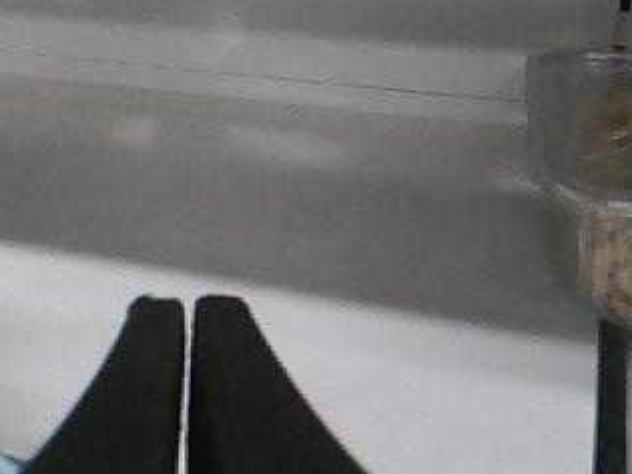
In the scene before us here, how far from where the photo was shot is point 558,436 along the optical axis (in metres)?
0.44

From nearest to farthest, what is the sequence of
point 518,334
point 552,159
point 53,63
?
point 552,159 < point 518,334 < point 53,63

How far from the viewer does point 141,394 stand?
0.09 m

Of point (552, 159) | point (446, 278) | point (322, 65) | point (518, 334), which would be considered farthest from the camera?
point (322, 65)

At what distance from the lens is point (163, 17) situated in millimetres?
681

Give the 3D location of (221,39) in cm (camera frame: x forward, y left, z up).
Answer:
(67.9, 6.4, 13.7)

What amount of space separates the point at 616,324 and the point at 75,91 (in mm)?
421

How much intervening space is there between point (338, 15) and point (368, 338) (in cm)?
24.7

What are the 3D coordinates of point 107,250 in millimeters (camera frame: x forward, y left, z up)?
(552, 116, -8)

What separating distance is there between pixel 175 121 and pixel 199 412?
59.3cm

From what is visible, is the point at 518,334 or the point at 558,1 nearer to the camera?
the point at 518,334

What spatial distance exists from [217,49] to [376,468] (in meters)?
0.35

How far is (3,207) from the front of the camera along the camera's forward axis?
1.940 ft

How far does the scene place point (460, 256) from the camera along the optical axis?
1.779 feet

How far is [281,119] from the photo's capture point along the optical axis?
672 millimetres

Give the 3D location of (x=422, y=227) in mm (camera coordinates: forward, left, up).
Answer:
(564, -58, 5)

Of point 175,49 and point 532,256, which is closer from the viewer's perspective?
point 532,256

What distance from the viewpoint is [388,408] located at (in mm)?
450

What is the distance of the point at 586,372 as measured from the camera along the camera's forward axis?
46.8 cm

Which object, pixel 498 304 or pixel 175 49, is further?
pixel 175 49

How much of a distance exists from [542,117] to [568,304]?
9.3 centimetres

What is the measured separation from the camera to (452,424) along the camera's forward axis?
0.44 meters

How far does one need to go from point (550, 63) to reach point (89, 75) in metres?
0.35
